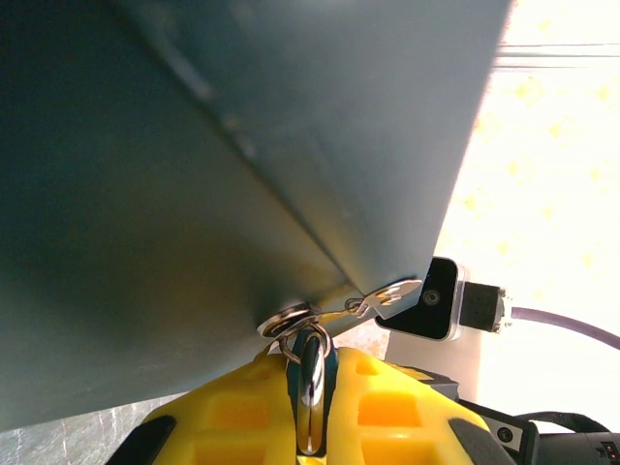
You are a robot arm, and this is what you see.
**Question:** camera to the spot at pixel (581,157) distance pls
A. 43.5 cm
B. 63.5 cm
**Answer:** B

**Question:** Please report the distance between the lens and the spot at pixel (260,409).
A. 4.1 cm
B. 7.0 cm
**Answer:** B

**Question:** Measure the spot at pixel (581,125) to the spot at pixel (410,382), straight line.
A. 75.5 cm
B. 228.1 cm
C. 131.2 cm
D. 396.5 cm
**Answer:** A

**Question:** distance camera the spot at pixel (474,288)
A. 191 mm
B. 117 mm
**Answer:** A

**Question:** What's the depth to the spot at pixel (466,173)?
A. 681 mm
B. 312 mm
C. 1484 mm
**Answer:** A

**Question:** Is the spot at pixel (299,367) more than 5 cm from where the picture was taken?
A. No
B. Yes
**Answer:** B

